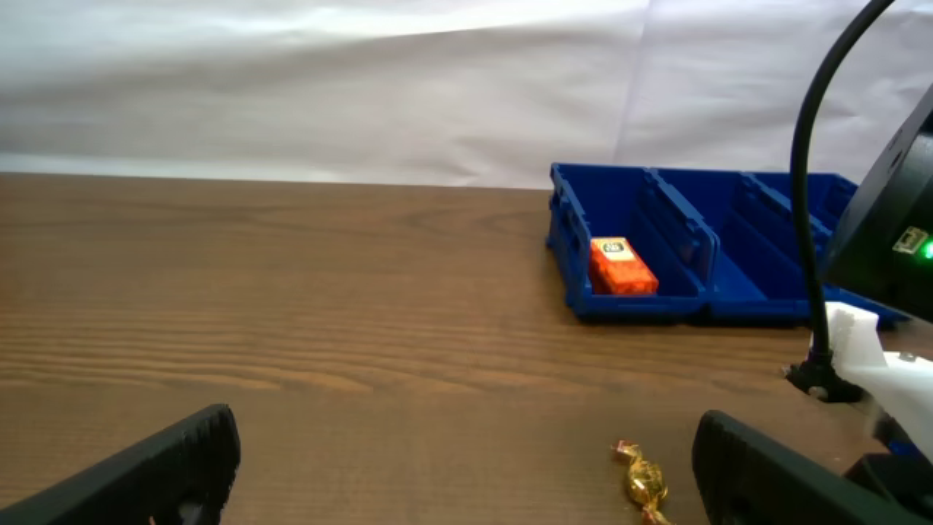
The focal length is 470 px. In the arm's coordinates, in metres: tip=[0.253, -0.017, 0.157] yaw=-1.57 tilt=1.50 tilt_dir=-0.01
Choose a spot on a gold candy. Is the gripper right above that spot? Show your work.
Gold candy: at (640, 479)
Going straight down, the gripper lands: below the image
Offset right in the image ≈ 0.104 m
Offset up in the image ≈ 0.103 m
Image right, in the arm's axes = (cos(yaw), sin(yaw)) = (cos(-1.57), sin(-1.57)) = (0.001, -1.000)
Image up, in the arm's axes = (-sin(yaw), cos(yaw)) = (1.000, 0.001)
Move = offset right × image right + offset up × image up = 0.104 × (0.001, -1.000) + 0.103 × (1.000, 0.001) = (0.103, -0.104) m
Target = tip + move = (0.253, -0.017) + (0.103, -0.104) = (0.356, -0.121) m
Length of the move = √(0.103² + (-0.104)²) = 0.146 m
Lined up (within 0.02 m)? 0.146 ≥ 0.02, so no
